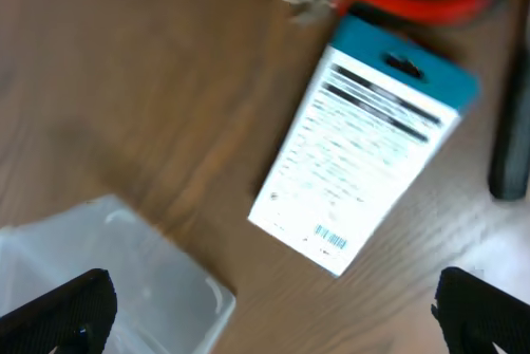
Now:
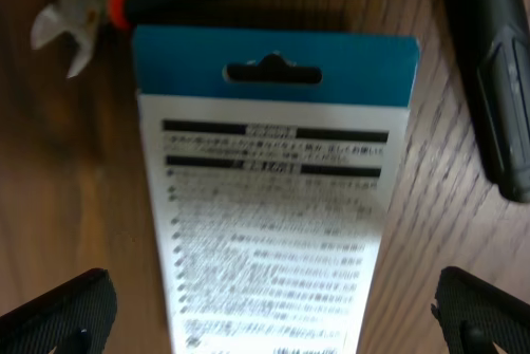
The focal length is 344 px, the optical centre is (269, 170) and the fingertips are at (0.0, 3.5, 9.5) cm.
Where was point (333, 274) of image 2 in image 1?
[375, 189]
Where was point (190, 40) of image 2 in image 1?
[371, 32]
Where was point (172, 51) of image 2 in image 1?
[360, 33]
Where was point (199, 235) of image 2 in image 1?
[316, 132]
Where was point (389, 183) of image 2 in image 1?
[428, 150]
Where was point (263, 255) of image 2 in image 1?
[343, 160]
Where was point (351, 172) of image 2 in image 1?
[413, 132]
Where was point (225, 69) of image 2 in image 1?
[379, 53]
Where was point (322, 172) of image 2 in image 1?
[398, 126]
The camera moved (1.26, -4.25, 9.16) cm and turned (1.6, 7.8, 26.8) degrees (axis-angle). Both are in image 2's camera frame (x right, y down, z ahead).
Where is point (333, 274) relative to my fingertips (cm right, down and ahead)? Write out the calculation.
Same point in image 1: (375, 189)
Lens distortion: small
With the camera's turn undone = (375, 189) rotated by (-1.6, -7.8, -26.8) degrees = (327, 160)
Disparity in y = 160 − 274 = -114 px
Pixels from centre = 160 − 170 = -10 px
Depth = (focal length × move down − pixels from centre × move ahead) / disparity = (344 × (-4.25) − (-10) × 9.16) / (-114) = (-1462 − (-91.6)) / (-114) = -1370.4 / (-114) = 12.0 cm
Right of the camera = (x − centre x) × depth / focal length = (333 − 269) × 12.0 / 344 = 2.2 cm
Down from the camera = (y − centre y) × depth / focal length = (274 − 170) × 12.0 / 344 = 3.6 cm
Offset = (right, down, depth) − fingertips = (2.2, 3.6, 12.0) − (0.0, 3.5, 9.5) = (2.2, 0.1, 2.5) cm
Would closing now pinch that exact spot? no
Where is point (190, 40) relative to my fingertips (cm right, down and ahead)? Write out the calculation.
Same point in image 1: (371, 32)
Lens distortion: small
With the camera's turn undone = (371, 32) rotated by (-1.6, -7.8, -26.8) degrees = (254, 25)
Disparity in x = 254 − 190 = 64 px
Pixels from centre = 254 − 269 = -15 px
Depth = (focal length × move right − pixels from centre × move ahead) / disparity = (344 × 1.26 − (-15) × 9.16) / 64 = (433.44 − (-137.4)) / 64 = 570.84 / 64 = 8.9 cm
Right of the camera = (x − centre x) × depth / focal length = (190 − 269) × 8.9 / 344 = -2.0 cm
Down from the camera = (y − centre y) × depth / focal length = (40 − 170) × 8.9 / 344 = -3.4 cm
Offset = (right, down, depth) − fingertips = (-2.0, -3.4, 8.9) − (0.0, 3.5, 9.5) = (-2.0, -6.9, -0.6) cm
Would closing now pinch that exact spot? no
